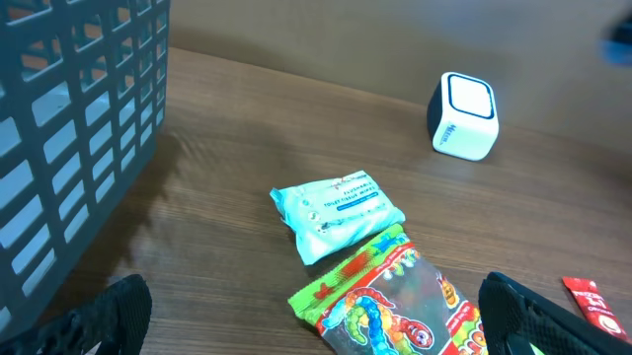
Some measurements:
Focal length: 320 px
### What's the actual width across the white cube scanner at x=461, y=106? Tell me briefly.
It's about 11.6 cm across.

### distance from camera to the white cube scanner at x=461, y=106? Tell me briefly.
It's roughly 47.1 cm from the lens.

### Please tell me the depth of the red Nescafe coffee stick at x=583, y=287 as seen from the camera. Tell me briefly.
About 33.3 cm.

